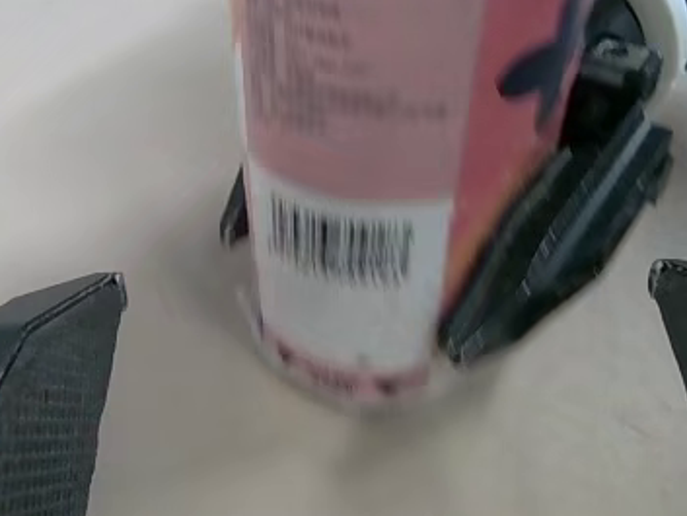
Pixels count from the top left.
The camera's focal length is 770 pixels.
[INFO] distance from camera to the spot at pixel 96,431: 0.094 m
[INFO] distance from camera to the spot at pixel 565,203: 0.153 m
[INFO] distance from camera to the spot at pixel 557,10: 0.113 m
